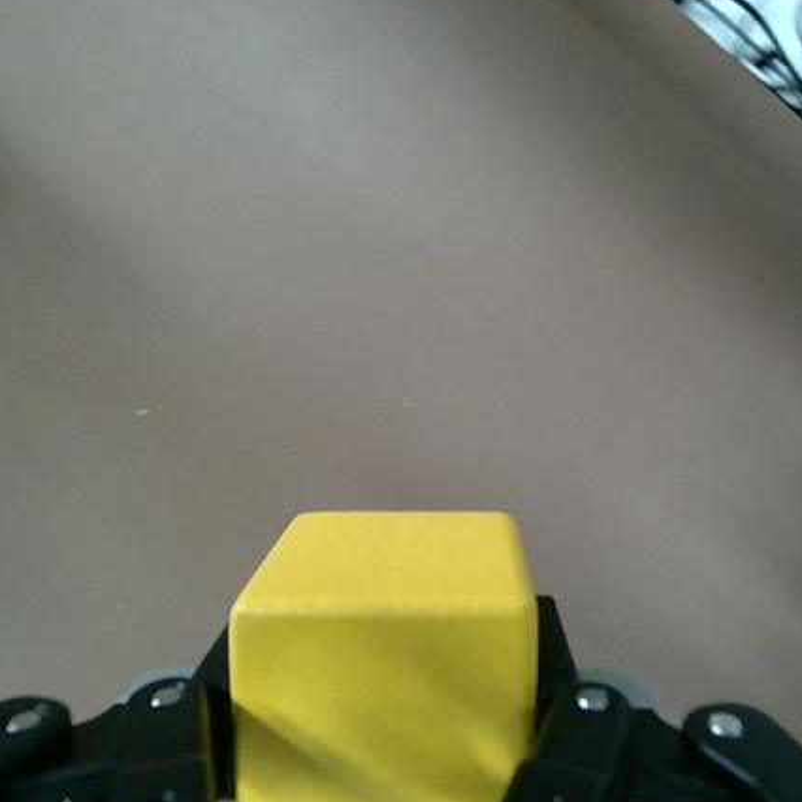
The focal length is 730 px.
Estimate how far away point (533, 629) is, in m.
0.126
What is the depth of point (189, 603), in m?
0.539
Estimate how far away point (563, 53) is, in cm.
49.9
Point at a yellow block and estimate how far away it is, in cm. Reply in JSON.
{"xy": [383, 625], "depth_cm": 12.4}
